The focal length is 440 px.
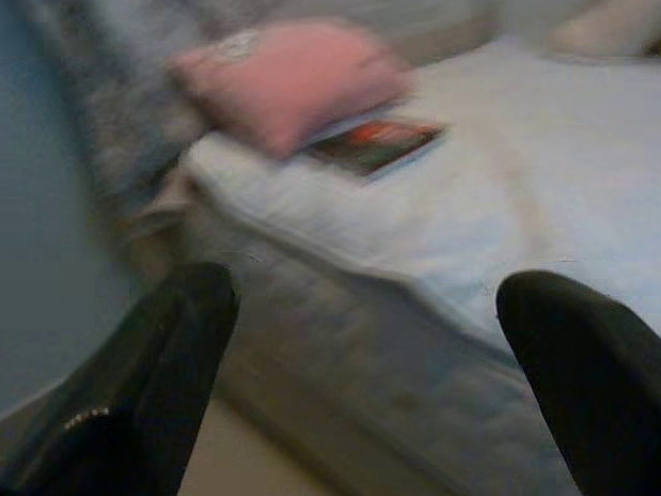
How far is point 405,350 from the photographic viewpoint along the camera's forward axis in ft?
1.706

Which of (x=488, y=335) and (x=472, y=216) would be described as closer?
(x=488, y=335)

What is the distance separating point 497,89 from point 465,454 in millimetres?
783

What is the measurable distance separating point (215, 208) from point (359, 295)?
31.1 cm

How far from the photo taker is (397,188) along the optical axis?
58.5 centimetres

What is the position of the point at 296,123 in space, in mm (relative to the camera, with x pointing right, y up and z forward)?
(-53, 195, 677)

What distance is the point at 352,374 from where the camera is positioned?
2.005ft

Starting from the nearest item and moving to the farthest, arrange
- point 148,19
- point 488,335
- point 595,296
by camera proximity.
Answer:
point 595,296 → point 488,335 → point 148,19

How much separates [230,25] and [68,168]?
16.65 inches

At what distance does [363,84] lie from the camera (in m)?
0.783

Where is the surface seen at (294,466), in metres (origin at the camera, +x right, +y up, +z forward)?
(-0.073, -0.444, 0.881)

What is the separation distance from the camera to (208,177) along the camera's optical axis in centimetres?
70.6

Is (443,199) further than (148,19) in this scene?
No

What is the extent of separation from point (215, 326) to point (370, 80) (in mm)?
786

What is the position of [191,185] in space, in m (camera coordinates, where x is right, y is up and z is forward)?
(-0.242, 0.109, 0.758)

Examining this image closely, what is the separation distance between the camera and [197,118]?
776mm

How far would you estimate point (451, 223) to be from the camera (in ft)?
1.691

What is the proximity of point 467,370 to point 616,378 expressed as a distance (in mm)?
428

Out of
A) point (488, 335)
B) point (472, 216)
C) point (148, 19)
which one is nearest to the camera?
point (488, 335)

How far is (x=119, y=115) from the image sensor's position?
71.4 centimetres

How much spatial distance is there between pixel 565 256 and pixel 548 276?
0.403 metres

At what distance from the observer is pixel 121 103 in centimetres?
71.1
